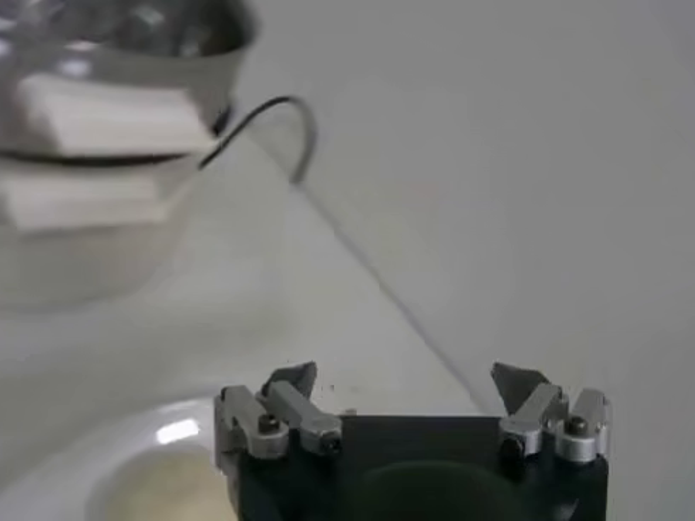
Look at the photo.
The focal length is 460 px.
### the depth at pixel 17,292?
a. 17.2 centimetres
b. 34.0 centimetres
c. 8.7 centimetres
b

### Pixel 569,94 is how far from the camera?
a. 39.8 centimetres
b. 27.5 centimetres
a

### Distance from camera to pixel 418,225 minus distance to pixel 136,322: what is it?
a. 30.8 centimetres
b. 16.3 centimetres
b

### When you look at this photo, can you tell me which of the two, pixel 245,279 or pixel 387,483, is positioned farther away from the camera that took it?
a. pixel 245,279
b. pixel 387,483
a

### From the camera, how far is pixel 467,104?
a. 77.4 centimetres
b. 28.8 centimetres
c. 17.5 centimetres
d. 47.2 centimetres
d

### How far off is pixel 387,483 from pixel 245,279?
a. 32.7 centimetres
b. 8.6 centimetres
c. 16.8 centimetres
a

